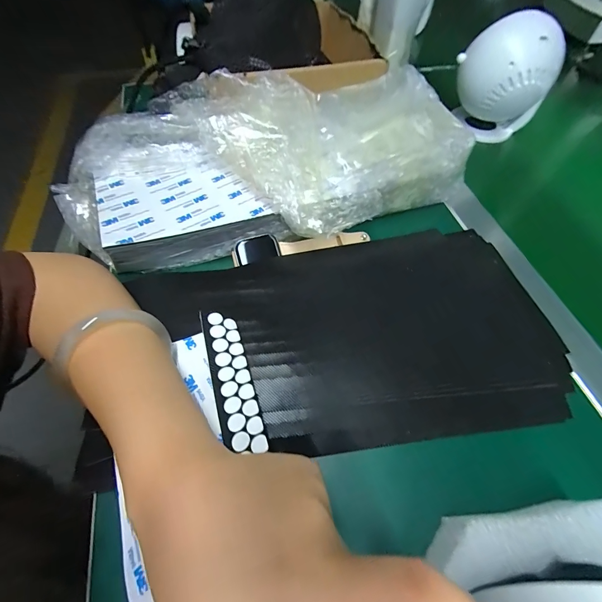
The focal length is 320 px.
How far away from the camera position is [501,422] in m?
0.223

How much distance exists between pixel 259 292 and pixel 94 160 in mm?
188

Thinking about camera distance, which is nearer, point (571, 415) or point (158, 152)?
point (571, 415)

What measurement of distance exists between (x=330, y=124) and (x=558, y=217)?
72.4 cm

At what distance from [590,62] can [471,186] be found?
11.59 inches

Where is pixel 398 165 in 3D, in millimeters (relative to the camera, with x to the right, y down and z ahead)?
(85, -119, 280)

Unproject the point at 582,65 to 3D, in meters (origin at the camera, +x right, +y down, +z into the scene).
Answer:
(0.536, -0.449, 0.608)

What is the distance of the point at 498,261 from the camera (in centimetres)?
30.6

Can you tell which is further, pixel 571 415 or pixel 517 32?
pixel 517 32

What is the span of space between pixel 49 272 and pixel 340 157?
0.863 feet

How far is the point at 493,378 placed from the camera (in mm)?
239

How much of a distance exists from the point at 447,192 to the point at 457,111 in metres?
0.229

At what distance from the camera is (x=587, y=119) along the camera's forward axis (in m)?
0.635

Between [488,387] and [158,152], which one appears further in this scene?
[158,152]

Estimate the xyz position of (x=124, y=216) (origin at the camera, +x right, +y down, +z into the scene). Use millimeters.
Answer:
(-148, -70, 268)

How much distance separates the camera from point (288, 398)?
0.222 m

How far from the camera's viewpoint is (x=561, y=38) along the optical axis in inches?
14.18

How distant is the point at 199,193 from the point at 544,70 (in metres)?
0.412

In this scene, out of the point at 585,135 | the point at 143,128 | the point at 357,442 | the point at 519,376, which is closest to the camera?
the point at 357,442

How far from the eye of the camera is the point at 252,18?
31.2cm

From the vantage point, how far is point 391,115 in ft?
1.060

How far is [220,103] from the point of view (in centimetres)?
29.9

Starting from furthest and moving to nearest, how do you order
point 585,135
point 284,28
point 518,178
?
point 518,178, point 585,135, point 284,28
